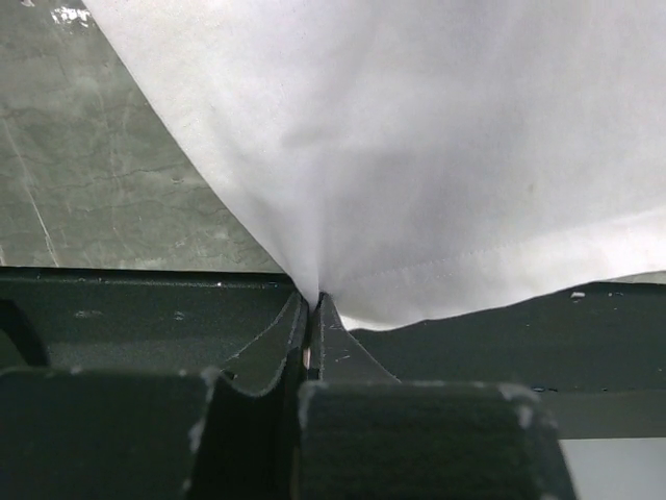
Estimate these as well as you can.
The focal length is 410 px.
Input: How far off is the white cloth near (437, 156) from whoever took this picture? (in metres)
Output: 0.117 metres
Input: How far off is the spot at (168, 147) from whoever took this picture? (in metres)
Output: 0.113 metres
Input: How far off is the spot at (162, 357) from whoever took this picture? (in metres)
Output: 0.169 metres
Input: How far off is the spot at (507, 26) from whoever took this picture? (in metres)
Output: 0.096 metres
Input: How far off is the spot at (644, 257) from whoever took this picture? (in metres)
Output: 0.143 metres
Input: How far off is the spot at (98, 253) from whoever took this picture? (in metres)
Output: 0.136 metres
